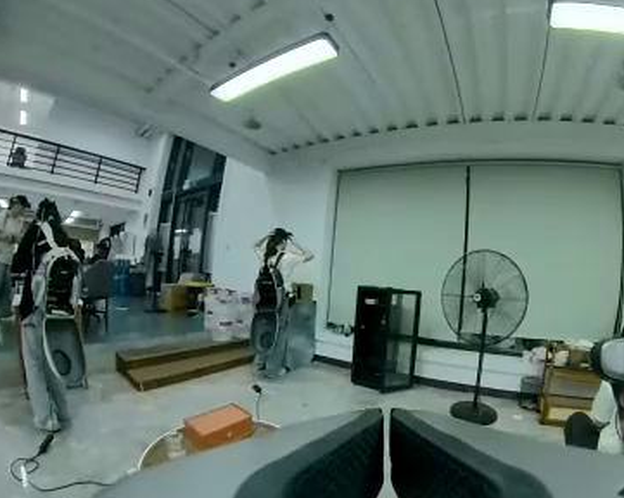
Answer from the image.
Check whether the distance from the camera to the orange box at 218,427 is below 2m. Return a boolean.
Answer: True
